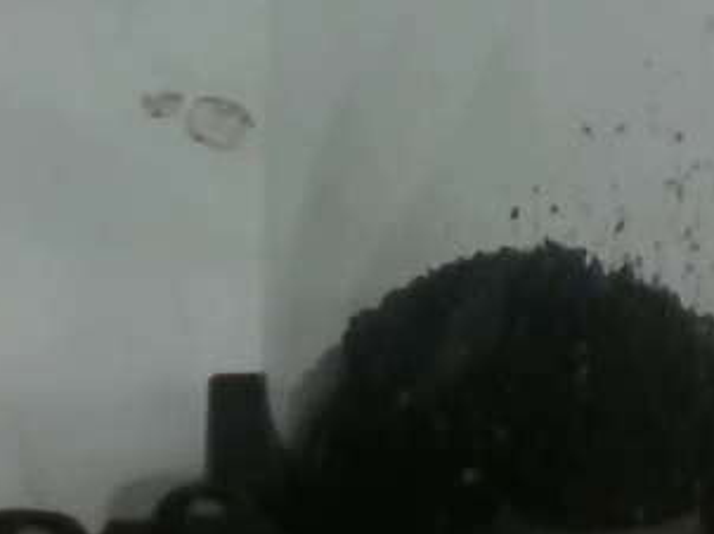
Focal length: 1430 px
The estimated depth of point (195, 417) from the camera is 21 centimetres.
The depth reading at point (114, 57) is 26 centimetres.
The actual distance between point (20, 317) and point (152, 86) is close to 6 centimetres.
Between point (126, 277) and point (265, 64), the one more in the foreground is point (126, 277).
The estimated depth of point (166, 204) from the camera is 24 centimetres.
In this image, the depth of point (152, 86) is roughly 26 centimetres.
